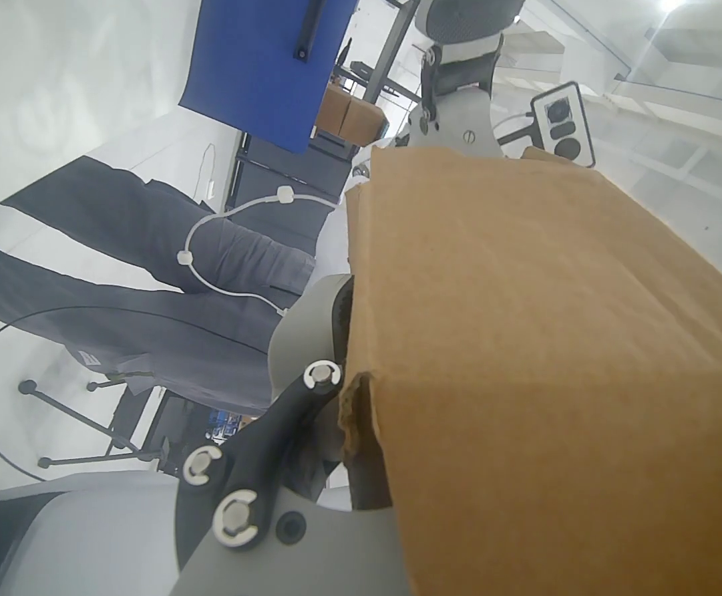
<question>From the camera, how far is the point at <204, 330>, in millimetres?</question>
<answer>~677 millimetres</answer>
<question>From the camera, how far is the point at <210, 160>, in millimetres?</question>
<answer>~3070 millimetres</answer>
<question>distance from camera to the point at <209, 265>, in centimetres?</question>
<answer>~75.1 centimetres</answer>
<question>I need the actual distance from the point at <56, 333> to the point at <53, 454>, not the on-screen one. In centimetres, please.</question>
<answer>~156.0 centimetres</answer>
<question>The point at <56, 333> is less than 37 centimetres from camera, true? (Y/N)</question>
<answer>N</answer>
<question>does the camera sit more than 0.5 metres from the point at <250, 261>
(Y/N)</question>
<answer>Y</answer>
